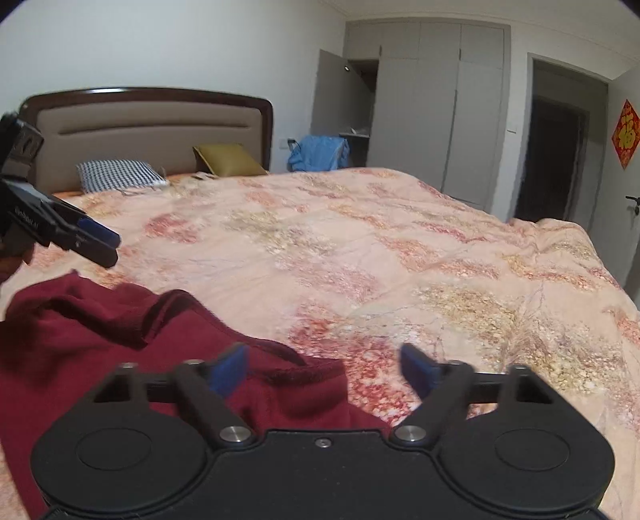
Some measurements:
Question: Compared with the spot at pixel x=477, y=200, is the spot at pixel x=155, y=140 farther from the camera?
Answer: nope

Question: Let me know the depth of the spot at pixel x=514, y=194. Roughly is fine. Use a full sentence.
Answer: The spot at pixel x=514, y=194 is at a depth of 2.2 meters.

Question: Which is the more distant of the spot at pixel x=520, y=175 and the spot at pixel x=298, y=215? Use a full sentence.
Answer: Of the spot at pixel x=520, y=175 and the spot at pixel x=298, y=215, the more remote from the camera is the spot at pixel x=520, y=175.

